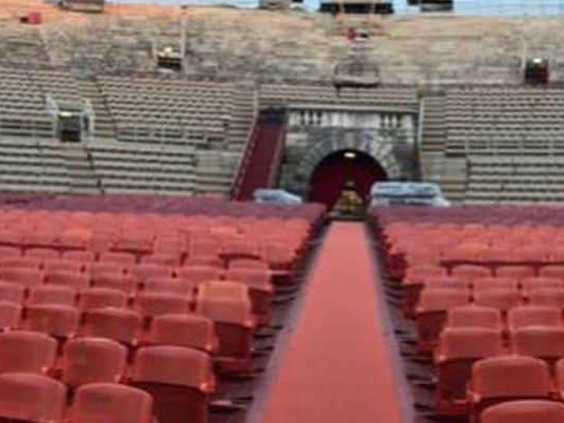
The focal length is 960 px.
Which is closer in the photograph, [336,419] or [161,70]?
[336,419]

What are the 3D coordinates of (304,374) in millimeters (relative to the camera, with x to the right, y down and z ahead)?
(195, 1417, 8379)

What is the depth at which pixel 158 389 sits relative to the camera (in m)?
6.41

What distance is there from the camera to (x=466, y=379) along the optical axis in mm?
7162

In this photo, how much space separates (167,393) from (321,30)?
136 feet

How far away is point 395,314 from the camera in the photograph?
38.4 ft

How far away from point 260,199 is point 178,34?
56.0 ft

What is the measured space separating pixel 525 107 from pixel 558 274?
27.6 m

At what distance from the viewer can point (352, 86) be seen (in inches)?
1653

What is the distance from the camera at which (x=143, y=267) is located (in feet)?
37.2

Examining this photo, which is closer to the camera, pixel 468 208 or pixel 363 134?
pixel 468 208

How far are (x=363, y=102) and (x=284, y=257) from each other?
2690cm

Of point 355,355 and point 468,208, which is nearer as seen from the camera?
point 355,355

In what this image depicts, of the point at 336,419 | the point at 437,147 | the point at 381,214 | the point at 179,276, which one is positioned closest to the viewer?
the point at 336,419

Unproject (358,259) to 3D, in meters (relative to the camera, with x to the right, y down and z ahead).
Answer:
(1.40, 0.88, 17.48)

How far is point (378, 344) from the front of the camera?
9.63 m

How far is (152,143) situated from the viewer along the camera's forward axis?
36.7m

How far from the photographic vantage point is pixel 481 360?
6407 millimetres

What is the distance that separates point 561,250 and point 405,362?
250 inches

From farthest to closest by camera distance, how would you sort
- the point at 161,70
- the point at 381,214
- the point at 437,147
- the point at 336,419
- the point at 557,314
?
the point at 161,70 > the point at 437,147 > the point at 381,214 > the point at 557,314 > the point at 336,419

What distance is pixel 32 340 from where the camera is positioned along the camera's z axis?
6.93 m

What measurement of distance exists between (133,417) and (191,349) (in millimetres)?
1454

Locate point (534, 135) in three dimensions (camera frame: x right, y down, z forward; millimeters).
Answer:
(9686, -2922, 36216)
